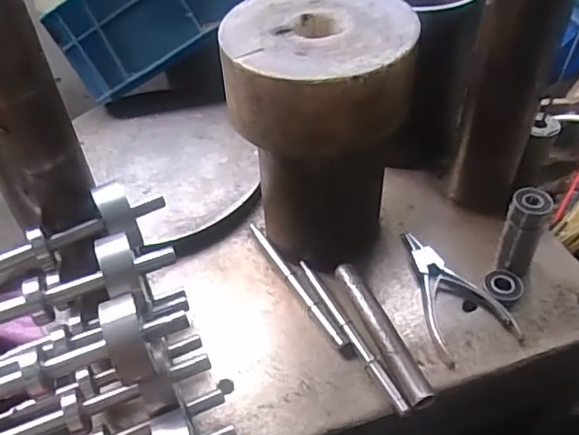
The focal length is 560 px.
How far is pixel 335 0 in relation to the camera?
0.450 meters

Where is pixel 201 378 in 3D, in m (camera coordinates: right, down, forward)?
(-0.073, 0.133, 0.463)

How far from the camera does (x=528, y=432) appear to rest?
26.11 inches

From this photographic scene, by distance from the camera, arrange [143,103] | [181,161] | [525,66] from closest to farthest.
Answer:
[525,66] < [181,161] < [143,103]

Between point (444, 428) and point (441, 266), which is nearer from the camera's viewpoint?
point (441, 266)

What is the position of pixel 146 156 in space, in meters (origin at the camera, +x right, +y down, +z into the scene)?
(-0.162, -0.069, 0.631)

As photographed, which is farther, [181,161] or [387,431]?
[387,431]

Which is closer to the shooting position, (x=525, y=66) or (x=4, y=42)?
(x=4, y=42)

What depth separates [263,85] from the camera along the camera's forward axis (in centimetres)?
38.8

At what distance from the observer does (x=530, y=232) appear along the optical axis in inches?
19.43

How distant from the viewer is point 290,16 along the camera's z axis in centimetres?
43.6

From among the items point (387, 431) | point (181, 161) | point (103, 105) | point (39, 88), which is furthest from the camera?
point (387, 431)

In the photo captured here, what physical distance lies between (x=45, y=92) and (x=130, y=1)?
0.328m

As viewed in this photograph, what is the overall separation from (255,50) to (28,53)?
0.494 feet

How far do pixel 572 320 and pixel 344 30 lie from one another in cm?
31.0

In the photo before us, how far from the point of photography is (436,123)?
0.607m

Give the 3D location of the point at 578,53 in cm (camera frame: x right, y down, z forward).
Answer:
(38.2, -21.6, 76.8)

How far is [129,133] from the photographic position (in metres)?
0.655

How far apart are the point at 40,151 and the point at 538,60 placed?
401mm

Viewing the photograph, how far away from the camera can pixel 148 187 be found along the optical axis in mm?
597

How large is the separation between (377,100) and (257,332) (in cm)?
22.8

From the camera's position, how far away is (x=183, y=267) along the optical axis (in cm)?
54.1

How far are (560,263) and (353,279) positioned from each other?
19.4cm
